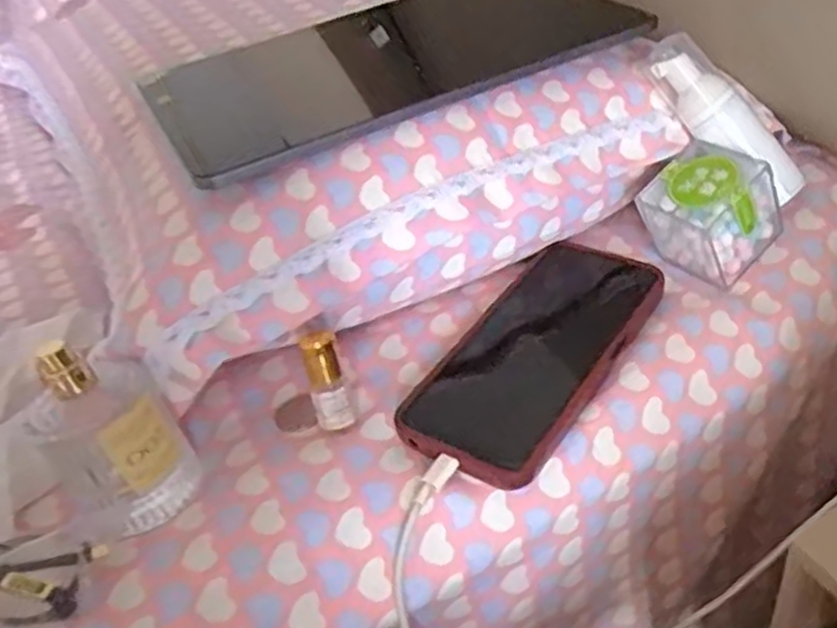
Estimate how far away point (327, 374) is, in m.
0.370
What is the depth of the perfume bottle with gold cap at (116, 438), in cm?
35.4
